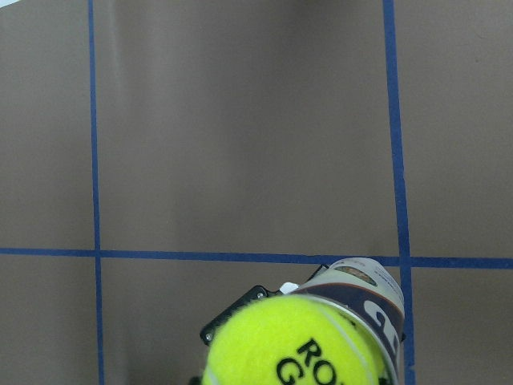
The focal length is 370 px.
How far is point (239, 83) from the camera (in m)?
0.433
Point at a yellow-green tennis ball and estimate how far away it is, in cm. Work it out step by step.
Position in the image: (285, 340)
Edge pixels: (214, 340), (371, 340)
Size in the image = 371 - 214 = 157 px
Real size: about 5.9 cm
Depth = focal length * real size / size in the image = 370 * 5.9 / 157 = 13.9 cm
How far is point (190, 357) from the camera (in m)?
0.458
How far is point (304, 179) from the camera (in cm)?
40.2
